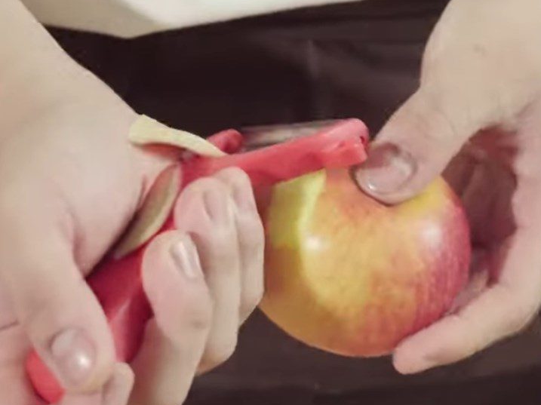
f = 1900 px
The actual length of the vegetable peeler is close to 6 in.
The apple at pixel (360, 262) is roughly 3 in across.
